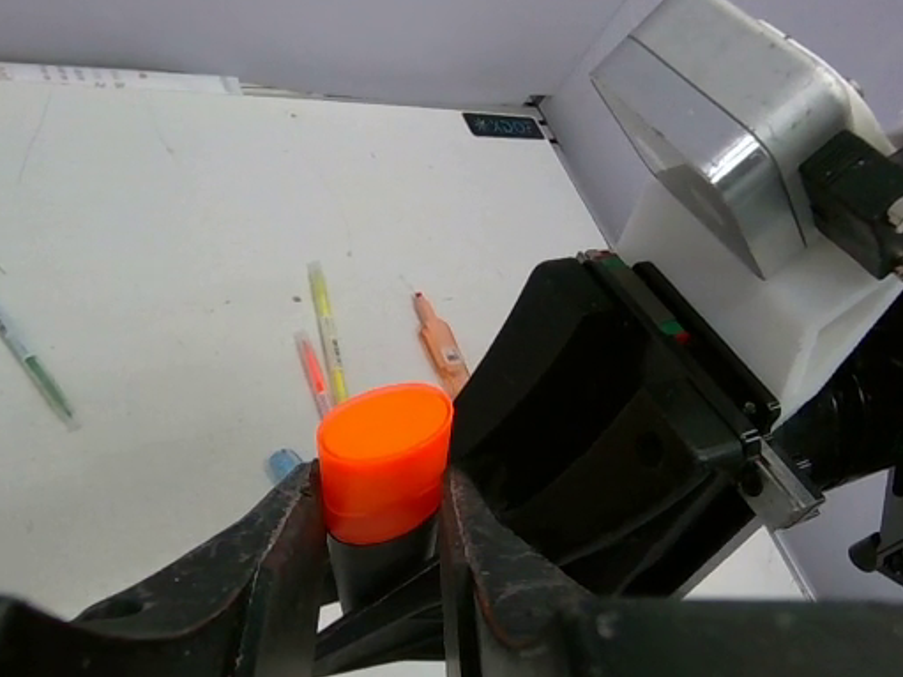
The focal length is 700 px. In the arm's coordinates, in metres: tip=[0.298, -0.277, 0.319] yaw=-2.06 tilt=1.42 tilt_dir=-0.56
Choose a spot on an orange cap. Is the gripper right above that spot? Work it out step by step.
Orange cap: pixel (384, 441)
Going straight down, the gripper lands at: (384, 485)
Gap right in the image ≈ -0.009 m
Gap up in the image ≈ 0.001 m
Image right, in the arm's axes = (cos(yaw), sin(yaw)) = (cos(-2.06), sin(-2.06)) = (-0.470, -0.883)
Image up, in the arm's axes = (-sin(yaw), cos(yaw)) = (0.883, -0.470)
Move = gap right × image right + gap up × image up = -0.009 × (-0.470, -0.883) + 0.001 × (0.883, -0.470) = (0.005, 0.007) m
New position = tip + move = (0.298, -0.277) + (0.005, 0.007) = (0.303, -0.270) m
Length of the move = √(0.005² + 0.007²) = 0.009 m
Lined up (within 0.02 m)? 0.009 < 0.02, so yes
